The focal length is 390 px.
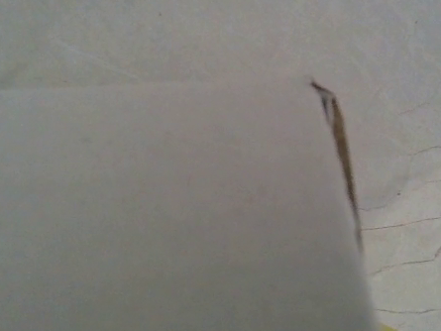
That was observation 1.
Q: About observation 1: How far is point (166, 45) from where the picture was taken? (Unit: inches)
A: roughly 4.9 in
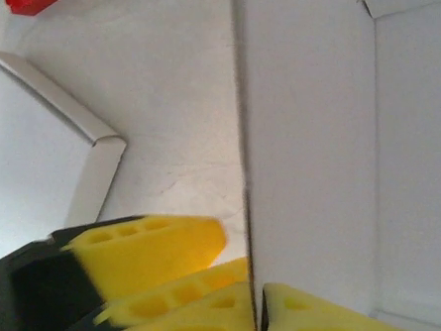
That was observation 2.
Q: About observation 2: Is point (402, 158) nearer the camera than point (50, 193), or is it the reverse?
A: point (402, 158)
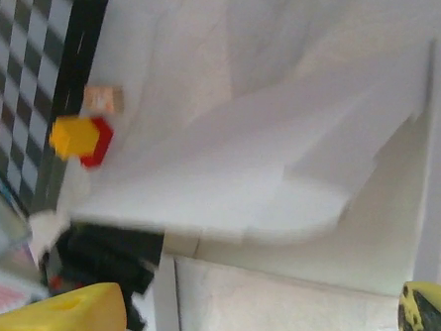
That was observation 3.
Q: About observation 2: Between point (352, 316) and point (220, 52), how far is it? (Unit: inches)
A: roughly 8.6 in
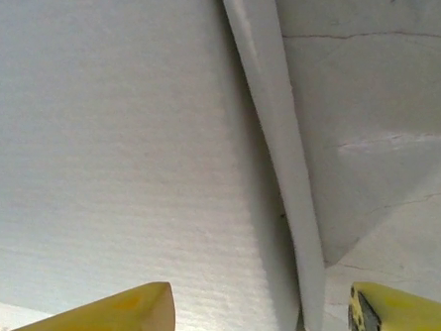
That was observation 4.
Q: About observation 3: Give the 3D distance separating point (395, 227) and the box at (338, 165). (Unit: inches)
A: roughly 6.9 in
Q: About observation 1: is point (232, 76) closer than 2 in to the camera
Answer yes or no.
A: no
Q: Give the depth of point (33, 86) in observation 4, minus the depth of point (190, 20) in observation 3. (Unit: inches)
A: -10.1 in
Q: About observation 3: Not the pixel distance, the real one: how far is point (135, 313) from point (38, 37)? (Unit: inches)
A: roughly 14.9 in
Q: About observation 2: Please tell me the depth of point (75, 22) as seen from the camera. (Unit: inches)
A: roughly 12.6 in
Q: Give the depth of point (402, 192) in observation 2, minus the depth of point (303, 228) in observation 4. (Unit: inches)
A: 4.1 in
